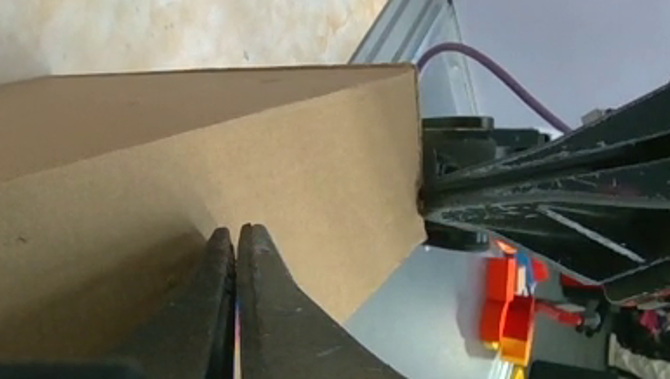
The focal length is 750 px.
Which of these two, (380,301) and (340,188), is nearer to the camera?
(340,188)

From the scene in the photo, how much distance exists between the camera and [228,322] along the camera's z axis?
10.5 cm

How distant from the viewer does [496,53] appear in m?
0.846

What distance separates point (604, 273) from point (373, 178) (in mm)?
111

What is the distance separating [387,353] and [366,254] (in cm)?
50.1

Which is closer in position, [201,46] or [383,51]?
[201,46]

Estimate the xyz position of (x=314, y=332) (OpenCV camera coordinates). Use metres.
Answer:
(-0.003, 0.017, 0.093)

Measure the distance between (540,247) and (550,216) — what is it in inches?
0.72

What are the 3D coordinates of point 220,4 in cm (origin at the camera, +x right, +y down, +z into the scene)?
(-7.2, -11.5, 45.6)

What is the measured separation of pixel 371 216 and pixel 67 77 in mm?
176

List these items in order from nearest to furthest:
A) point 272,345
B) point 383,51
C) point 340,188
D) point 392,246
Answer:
point 272,345 → point 340,188 → point 392,246 → point 383,51

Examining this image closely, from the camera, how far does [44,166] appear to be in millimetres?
118

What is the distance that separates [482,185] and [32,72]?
0.688ft

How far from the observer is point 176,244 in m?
0.142

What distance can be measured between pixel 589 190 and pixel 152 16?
254mm

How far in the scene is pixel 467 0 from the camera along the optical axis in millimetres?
813

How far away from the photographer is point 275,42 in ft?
1.698

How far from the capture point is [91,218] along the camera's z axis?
4.83 inches

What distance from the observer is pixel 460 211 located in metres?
0.266

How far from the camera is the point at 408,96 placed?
0.253 m

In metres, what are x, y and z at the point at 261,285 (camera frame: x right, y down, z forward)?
(-0.011, 0.014, 0.110)

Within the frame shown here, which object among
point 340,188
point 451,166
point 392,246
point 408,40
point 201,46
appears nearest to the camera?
point 340,188

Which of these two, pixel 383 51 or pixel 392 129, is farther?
pixel 383 51
